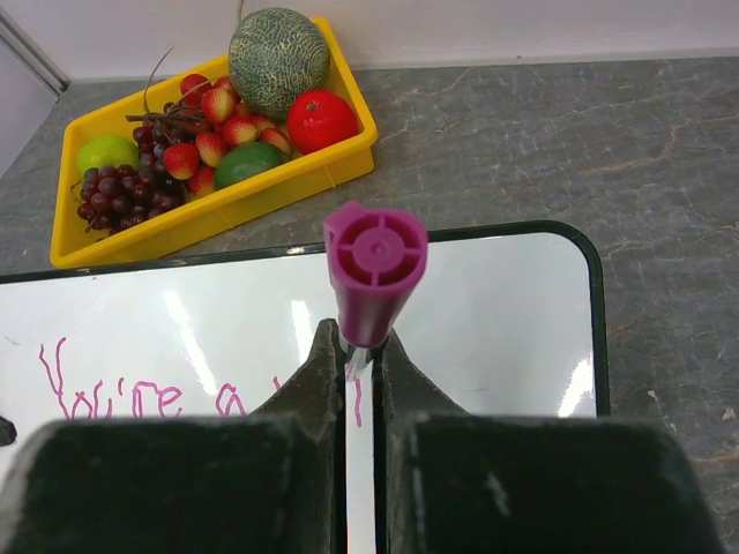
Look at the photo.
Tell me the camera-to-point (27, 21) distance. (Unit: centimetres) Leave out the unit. 72.5
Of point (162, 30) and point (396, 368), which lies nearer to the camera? point (396, 368)
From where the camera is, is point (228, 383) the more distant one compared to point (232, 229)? no
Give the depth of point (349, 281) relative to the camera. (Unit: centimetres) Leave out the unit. 6.3
